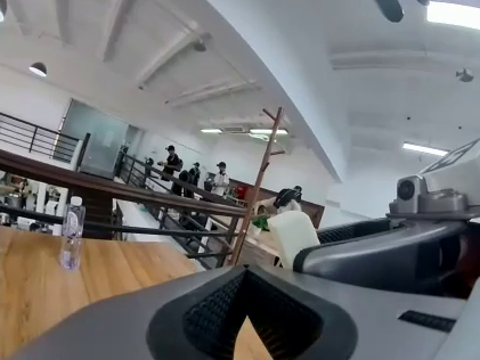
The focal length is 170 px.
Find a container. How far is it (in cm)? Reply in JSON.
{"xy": [293, 230], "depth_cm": 9.4}
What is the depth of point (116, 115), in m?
4.228
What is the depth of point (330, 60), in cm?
203.3
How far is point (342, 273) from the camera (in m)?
0.069
